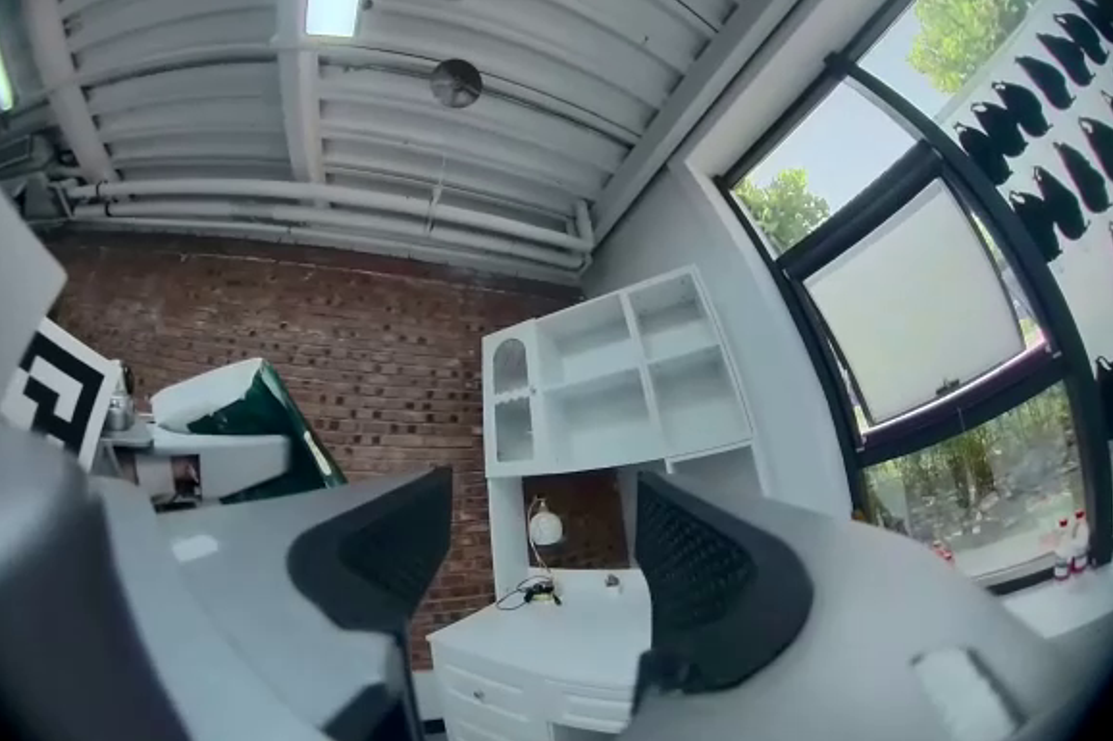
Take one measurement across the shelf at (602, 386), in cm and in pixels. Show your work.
True size: about 68.8 cm
Edges: (582, 303), (622, 464)
Size in the image = sqrt((622 - 582)^2 + (464 - 303)^2) = 166 px
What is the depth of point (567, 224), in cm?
198.2
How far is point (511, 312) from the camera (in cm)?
180.4
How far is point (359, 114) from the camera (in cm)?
116.5
